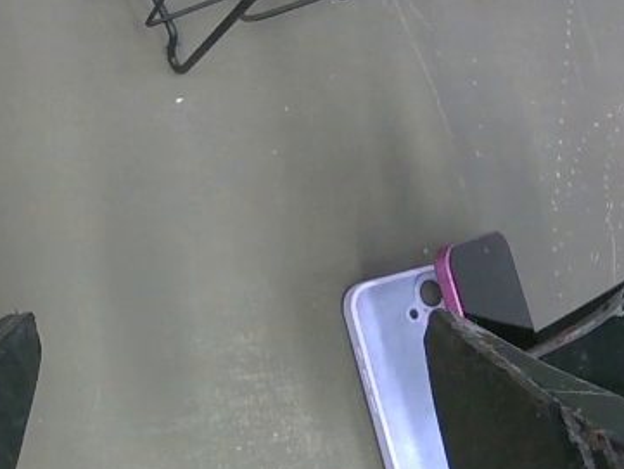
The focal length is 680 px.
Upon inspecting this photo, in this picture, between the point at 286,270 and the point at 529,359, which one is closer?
the point at 529,359

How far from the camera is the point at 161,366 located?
32.8 cm

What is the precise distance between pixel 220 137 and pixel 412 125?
0.125 metres

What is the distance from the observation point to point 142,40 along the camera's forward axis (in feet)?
1.167

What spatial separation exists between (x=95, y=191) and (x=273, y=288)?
10.7 centimetres

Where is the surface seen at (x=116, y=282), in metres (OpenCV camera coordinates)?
(-0.097, 0.024, 0.326)

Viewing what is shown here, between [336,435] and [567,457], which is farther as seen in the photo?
[336,435]

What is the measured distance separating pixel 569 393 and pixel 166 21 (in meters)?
0.311

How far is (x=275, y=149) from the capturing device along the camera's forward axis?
0.379 meters

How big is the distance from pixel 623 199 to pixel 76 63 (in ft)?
1.218

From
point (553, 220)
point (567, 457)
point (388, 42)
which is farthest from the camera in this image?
point (553, 220)

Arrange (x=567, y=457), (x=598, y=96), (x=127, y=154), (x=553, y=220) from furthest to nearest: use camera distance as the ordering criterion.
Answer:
(x=598, y=96)
(x=553, y=220)
(x=127, y=154)
(x=567, y=457)

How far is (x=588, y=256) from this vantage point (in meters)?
0.466

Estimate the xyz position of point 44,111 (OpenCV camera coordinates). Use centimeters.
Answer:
(-13.4, -6.2, 32.5)

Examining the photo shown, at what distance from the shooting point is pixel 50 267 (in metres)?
0.313

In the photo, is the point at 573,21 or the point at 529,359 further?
the point at 573,21

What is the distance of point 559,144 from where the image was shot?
0.474 meters

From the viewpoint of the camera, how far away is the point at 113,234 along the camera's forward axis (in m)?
0.330

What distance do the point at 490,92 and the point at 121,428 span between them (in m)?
0.311

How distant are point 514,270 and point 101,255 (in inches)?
9.72

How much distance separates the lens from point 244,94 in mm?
377

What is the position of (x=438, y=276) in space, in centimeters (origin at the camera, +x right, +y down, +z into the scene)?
(7.1, 2.4, 40.2)

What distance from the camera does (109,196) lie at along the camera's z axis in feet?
1.091
